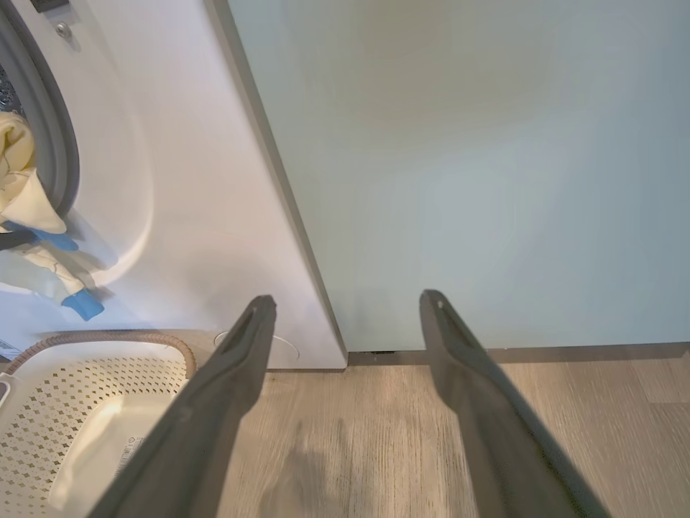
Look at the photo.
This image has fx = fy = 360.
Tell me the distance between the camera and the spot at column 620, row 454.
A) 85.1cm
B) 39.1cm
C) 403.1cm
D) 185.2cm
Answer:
B
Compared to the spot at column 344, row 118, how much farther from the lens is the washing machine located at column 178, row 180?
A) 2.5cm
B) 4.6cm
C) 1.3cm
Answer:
B
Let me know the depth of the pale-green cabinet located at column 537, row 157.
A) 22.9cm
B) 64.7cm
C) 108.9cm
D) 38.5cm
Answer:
A
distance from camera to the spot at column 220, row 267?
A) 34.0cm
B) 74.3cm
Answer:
A
